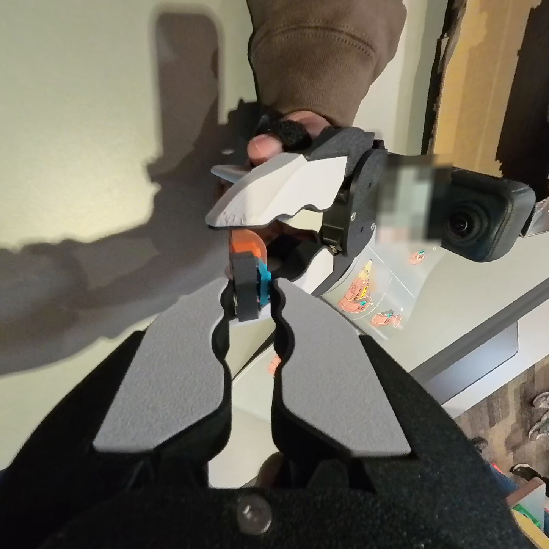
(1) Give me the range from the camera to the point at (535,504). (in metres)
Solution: 1.282 metres
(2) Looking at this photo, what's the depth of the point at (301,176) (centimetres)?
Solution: 15.1 centimetres
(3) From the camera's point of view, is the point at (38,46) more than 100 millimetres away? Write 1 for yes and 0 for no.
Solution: 1
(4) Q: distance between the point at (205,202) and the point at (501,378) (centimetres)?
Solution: 63.2 centimetres
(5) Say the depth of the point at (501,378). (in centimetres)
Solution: 59.2 centimetres
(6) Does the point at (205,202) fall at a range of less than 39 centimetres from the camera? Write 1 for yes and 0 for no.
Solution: 1
